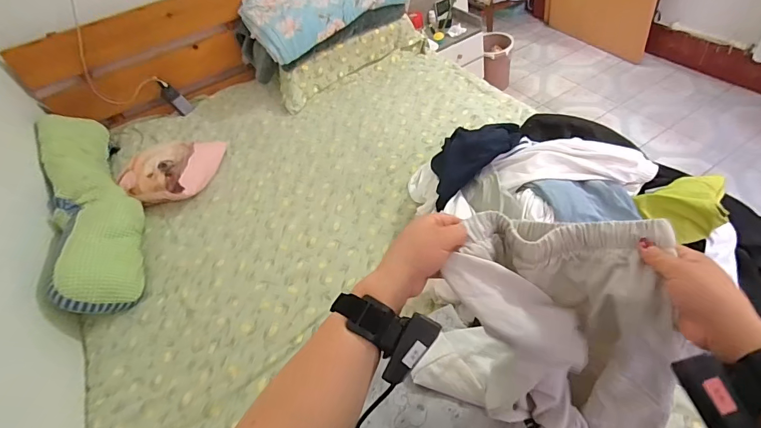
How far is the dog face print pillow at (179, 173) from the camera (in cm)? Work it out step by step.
Edge pixels: (117, 180), (220, 164)
True size ≈ 33.4 cm
Size in the image = sqrt((220 - 117)^2 + (180 - 164)^2) = 104 px
Focal length ≈ 400 px
Depth = focal length * true size / size in the image = 400 * 33.4 / 104 = 128.5 cm
